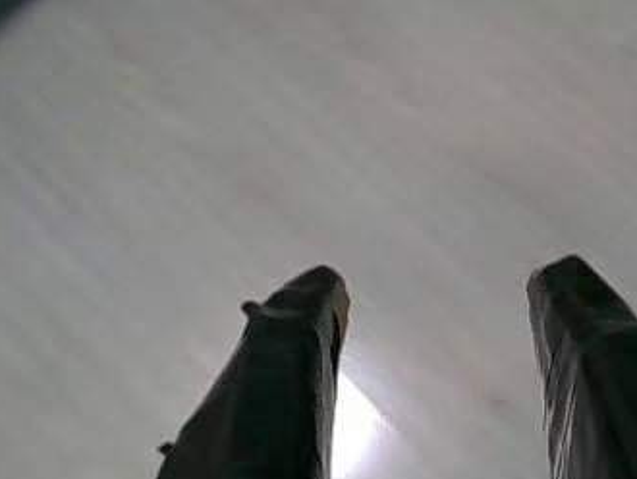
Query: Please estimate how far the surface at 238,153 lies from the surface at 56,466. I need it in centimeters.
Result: Straight line: 35.5 centimeters.
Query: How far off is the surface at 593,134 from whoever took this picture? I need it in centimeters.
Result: Close to 86.0 centimeters.
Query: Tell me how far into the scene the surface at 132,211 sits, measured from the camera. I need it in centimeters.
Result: 84.1 centimeters from the camera.
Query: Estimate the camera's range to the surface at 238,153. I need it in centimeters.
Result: 85.4 centimeters from the camera.
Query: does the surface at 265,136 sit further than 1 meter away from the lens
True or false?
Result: false
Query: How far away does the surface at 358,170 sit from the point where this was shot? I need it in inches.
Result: Roughly 33.3 inches.
